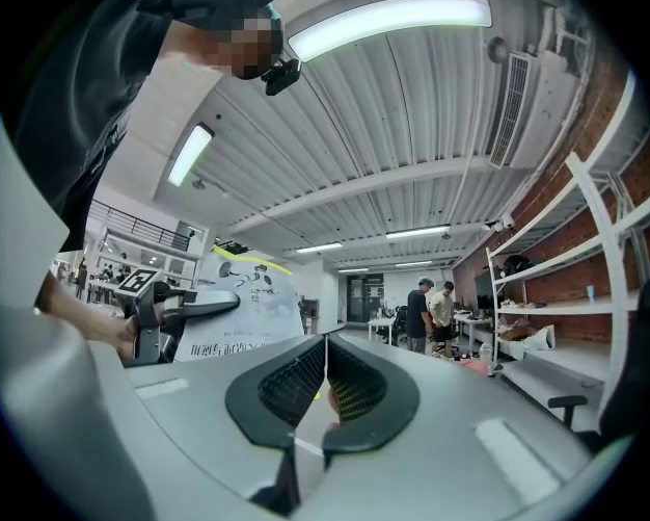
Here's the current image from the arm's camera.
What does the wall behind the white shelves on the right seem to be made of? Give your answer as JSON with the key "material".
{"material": "brick"}

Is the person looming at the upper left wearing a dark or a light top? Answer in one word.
Dark

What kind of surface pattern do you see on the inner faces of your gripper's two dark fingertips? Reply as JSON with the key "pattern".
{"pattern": "grid-like texture"}

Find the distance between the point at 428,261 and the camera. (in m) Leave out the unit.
4.58

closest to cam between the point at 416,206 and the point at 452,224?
point at 416,206

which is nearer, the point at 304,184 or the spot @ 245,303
spot @ 245,303

